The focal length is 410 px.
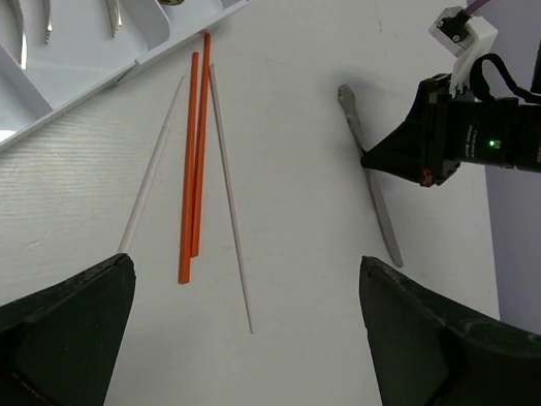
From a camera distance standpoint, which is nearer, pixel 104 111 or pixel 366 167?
pixel 104 111

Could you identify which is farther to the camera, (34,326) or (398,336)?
(398,336)

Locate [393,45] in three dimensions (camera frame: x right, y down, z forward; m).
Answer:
(0.162, -0.206, 0.543)

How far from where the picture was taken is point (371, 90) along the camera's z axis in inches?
19.68

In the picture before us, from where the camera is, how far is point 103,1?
0.290 meters

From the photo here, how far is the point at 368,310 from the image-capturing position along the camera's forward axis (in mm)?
137

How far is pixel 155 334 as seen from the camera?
11.55 inches

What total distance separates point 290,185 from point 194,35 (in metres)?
0.160

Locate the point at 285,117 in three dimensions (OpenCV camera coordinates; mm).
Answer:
(15, -84, 402)

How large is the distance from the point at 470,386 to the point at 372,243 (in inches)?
16.24

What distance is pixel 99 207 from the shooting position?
0.910 ft

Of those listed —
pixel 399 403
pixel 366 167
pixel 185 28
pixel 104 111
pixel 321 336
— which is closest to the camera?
pixel 399 403

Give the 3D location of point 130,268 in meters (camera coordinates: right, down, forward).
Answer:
(-0.051, 0.024, 0.146)

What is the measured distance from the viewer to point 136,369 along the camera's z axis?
281 mm

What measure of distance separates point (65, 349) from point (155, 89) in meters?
0.255

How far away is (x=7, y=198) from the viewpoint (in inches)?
9.52

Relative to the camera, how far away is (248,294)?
35.1 cm

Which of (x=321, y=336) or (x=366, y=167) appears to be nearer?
(x=321, y=336)

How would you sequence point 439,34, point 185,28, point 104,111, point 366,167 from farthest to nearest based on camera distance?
point 366,167 → point 439,34 → point 185,28 → point 104,111

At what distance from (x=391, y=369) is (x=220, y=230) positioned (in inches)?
9.50

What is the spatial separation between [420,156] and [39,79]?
1.100 ft

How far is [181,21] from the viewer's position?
33.2 cm

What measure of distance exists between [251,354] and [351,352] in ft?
0.450
